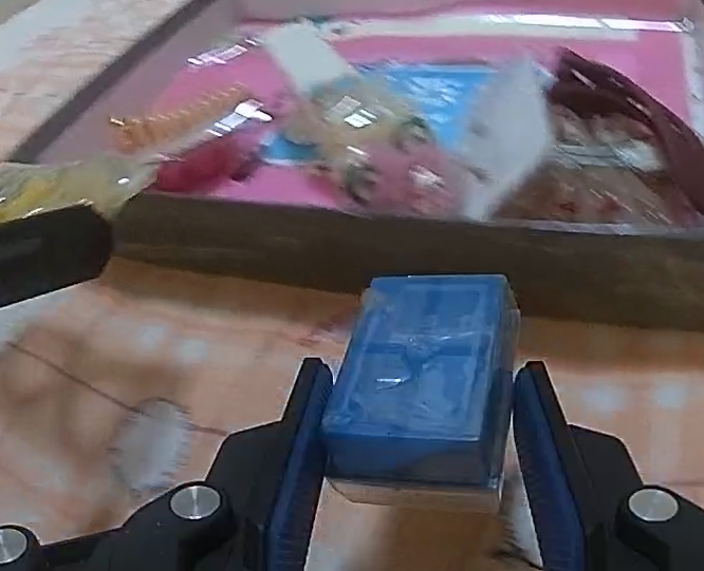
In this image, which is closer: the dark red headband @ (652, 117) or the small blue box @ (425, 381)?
The closer one is the small blue box.
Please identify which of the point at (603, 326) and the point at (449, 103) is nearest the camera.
The point at (603, 326) is the nearer one.
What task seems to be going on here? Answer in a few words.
Picking up or placing a small box
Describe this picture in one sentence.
A black gripper has a small blue box between its jaws above a patterned orange and white cloth, with a shallow pink-lined box of assorted items, some in clear plastic, behind it.
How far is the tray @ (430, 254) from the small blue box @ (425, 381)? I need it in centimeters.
I'd say 8.2 cm.
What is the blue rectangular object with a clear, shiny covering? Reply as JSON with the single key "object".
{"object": "small box"}
